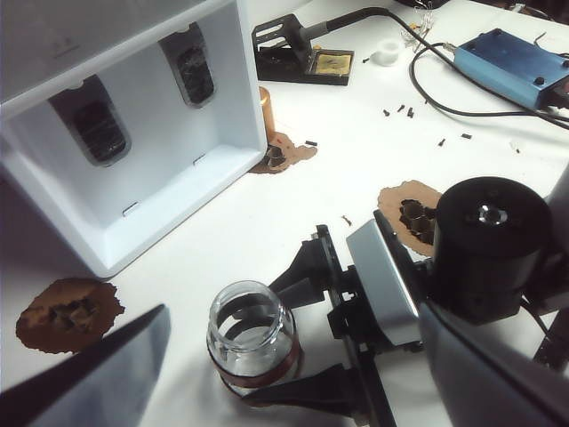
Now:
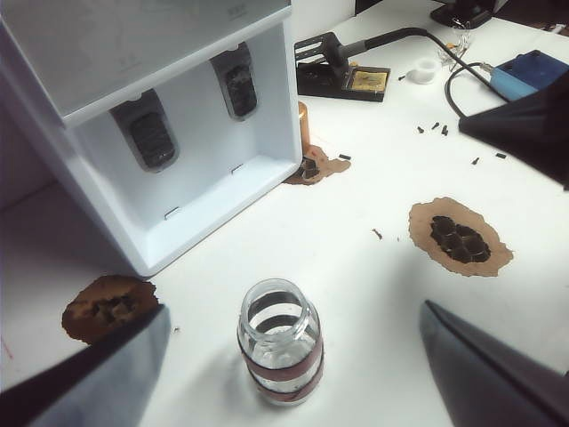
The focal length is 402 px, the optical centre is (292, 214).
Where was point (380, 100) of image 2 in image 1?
[345, 83]
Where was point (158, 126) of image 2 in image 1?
[106, 116]
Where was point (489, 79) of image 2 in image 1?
[453, 59]
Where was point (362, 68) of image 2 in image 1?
[325, 51]
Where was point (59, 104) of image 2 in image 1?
out of view
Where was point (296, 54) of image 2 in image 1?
[256, 38]
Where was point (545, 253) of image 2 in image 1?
hidden
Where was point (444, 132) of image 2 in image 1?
[410, 115]
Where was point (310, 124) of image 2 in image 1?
[274, 110]
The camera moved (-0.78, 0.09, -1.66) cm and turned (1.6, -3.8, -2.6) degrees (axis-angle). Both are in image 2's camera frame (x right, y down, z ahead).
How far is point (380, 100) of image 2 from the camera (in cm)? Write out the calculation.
Same point in image 1: (345, 83)
Lens distortion: small
Without the rotation = (345, 83) rotated by (-1.6, 3.8, 2.6) degrees = (378, 97)
Shift in y = 97 − 100 = -3 px, too small to triangulate
Estimated depth ≈ 63.3 cm
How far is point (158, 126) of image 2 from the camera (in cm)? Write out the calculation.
Same point in image 1: (106, 116)
Lens distortion: small
Without the rotation = (106, 116) rotated by (-1.6, 3.8, 2.6) degrees = (143, 123)
Shift in x = 143 − 158 = -15 px
Pixels from centre = 143 − 292 = -149 px
Depth = (focal length × move right − pixels from centre × move ahead) / shift = (402 × (-0.78) − (-149) × (-1.66)) / (-15) = (-313.56 − 247.34) / (-15) = -560.9 / (-15) = 37.4 cm
